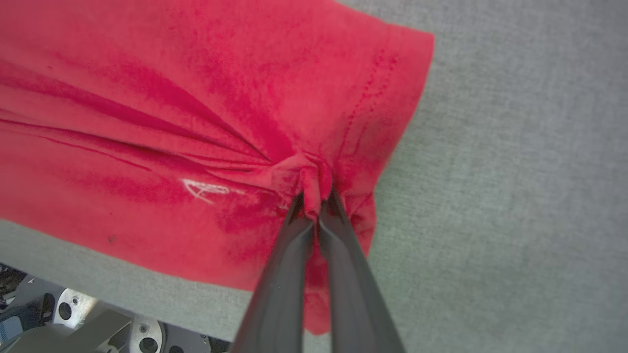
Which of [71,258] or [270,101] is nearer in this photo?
[270,101]

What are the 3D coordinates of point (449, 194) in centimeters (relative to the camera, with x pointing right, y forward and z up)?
(5.9, 10.4, -0.9)

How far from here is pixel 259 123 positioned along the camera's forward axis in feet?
0.322

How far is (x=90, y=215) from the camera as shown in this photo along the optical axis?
109mm

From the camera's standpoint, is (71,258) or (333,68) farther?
(71,258)

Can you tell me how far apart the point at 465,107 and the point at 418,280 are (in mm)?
80

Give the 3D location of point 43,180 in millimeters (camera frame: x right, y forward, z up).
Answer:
(-127, 107, -3)

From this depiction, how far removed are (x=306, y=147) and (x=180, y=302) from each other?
10.2cm

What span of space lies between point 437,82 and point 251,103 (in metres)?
0.078

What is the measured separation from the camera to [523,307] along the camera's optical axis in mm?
110

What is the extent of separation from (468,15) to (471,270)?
4.39 inches

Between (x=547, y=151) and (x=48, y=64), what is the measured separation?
22.3 cm

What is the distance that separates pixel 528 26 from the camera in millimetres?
97

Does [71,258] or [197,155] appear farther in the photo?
[71,258]

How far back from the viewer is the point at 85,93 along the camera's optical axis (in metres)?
0.100

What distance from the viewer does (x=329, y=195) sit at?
3.55 inches

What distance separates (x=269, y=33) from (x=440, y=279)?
130 millimetres

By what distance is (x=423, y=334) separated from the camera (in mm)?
116

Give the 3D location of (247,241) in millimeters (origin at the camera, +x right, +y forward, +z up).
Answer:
(-30, 108, -31)

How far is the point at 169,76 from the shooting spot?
0.097m

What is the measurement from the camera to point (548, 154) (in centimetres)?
10.1
